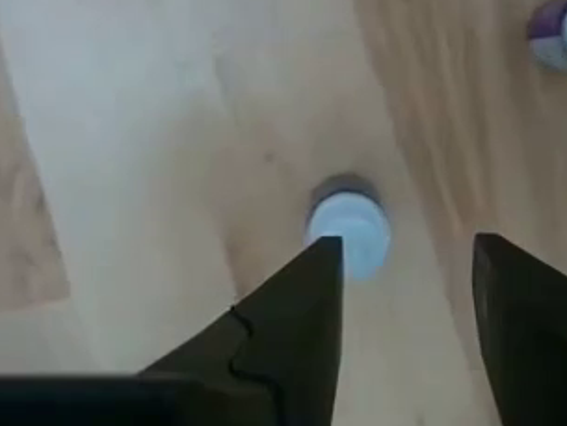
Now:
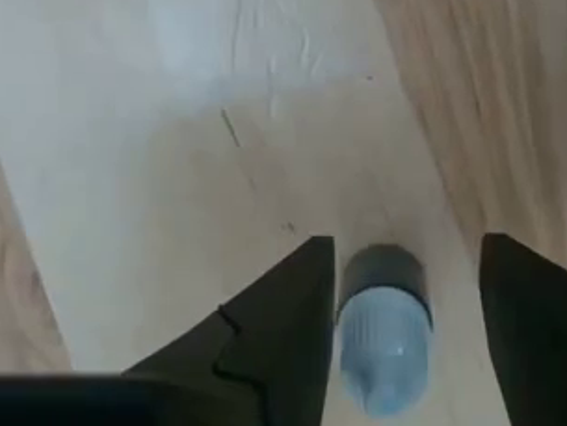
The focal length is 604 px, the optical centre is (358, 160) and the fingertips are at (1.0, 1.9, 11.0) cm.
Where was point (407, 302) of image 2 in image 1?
[371, 201]
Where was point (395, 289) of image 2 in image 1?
[356, 194]
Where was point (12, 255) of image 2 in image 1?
[20, 181]
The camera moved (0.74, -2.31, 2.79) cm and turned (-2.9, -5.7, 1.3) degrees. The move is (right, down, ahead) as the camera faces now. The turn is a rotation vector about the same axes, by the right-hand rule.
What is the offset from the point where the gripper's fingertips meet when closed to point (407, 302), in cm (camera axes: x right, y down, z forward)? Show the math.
In image 1: (371, 201)
Lens distortion: small
Corrected for the turn = (371, 201) rotated by (2.9, 5.7, -1.3) degrees = (432, 170)
Parallax in y = 170 - 302 = -132 px
Pixels from centre = 170 - 160 = 10 px
Depth = (focal length · move down - pixels from centre · move ahead) / parallax = (604 · (-2.31) - 10 · 2.79) / (-132) = (-1395.24 - 27.9) / (-132) = -1423.14 / (-132) = 10.8 cm
Right of the camera = (x - centre x) · depth / focal length = (407 - 358) · 10.8 / 604 = 0.9 cm
Down from the camera = (y - centre y) · depth / focal length = (302 - 160) · 10.8 / 604 = 2.5 cm
Offset = (right, down, depth) - fingertips = (0.9, 2.5, 10.8) - (1.0, 1.9, 11.0) = (-0.1, 0.6, -0.2) cm
Is that point where the fingertips would close? yes
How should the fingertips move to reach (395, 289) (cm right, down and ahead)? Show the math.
In image 1: (356, 194)
Lens distortion: small
Corrected for the turn = (356, 194) rotated by (2.9, 5.7, -1.3) degrees = (417, 163)
Parallax in y = 163 - 289 = -126 px
Pixels from centre = 163 - 160 = 3 px
Depth = (focal length · move down - pixels from centre · move ahead) / parallax = (604 · (-2.31) - 3 · 2.79) / (-126) = (-1395.24 - 8.37) / (-126) = -1403.61 / (-126) = 11.1 cm
Right of the camera = (x - centre x) · depth / focal length = (395 - 358) · 11.1 / 604 = 0.7 cm
Down from the camera = (y - centre y) · depth / focal length = (289 - 160) · 11.1 / 604 = 2.4 cm
Offset = (right, down, depth) - fingertips = (0.7, 2.4, 11.1) - (1.0, 1.9, 11.0) = (-0.3, 0.5, 0.1) cm
Is that point where the fingertips would close? yes
